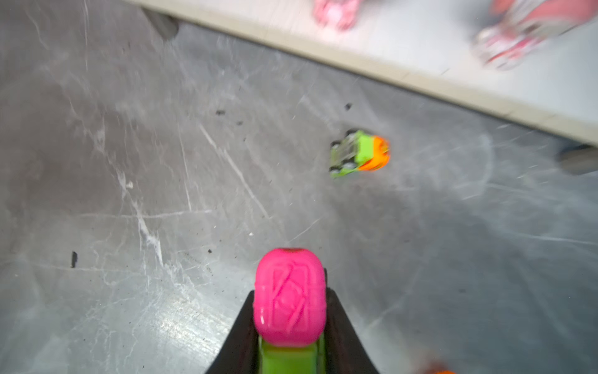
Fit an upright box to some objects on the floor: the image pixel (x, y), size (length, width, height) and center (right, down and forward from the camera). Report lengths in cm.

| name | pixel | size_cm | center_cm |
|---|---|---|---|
| green and orange toy car | [359, 150] | [4.5, 3.2, 4.4] | [5.3, -2.6, 19.3] |

